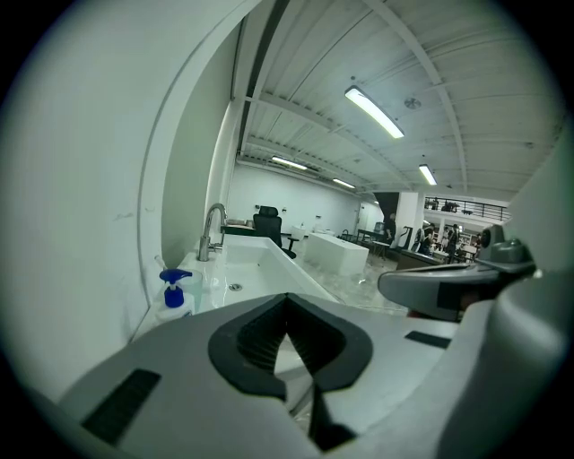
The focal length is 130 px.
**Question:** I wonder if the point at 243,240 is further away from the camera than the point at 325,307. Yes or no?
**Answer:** yes

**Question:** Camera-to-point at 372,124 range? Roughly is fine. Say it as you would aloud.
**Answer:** one hundred seventy-eight centimetres

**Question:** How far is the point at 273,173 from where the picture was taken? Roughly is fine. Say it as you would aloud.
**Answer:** three hundred ninety-six centimetres

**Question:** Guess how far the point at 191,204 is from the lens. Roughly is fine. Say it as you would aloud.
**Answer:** one hundred three centimetres

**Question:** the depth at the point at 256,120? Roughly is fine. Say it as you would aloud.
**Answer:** two hundred thirty-four centimetres

